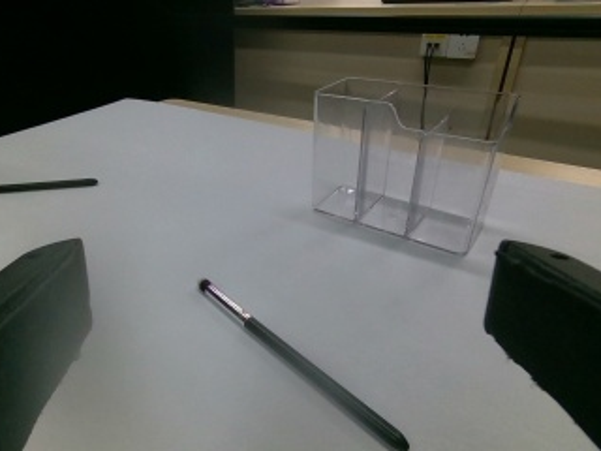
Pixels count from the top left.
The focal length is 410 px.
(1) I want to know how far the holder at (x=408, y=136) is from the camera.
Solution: 10.7 in.
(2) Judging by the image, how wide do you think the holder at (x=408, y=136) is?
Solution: The holder at (x=408, y=136): about 5.0 in.
